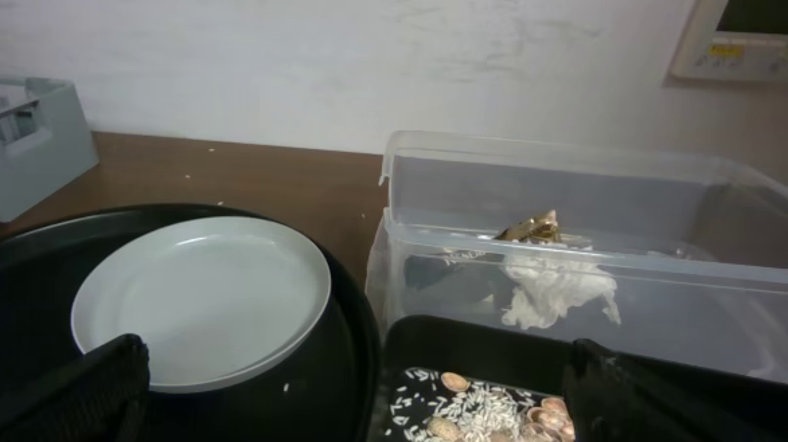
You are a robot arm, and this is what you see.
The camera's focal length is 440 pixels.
Is the target, the plate @ 215,286, left or right of where the fingers are?
[A] left [B] right
A
In this picture, how far from the camera is the plate @ 215,286?
[A] 70 cm [B] 35 cm [C] 18 cm [D] 140 cm
B
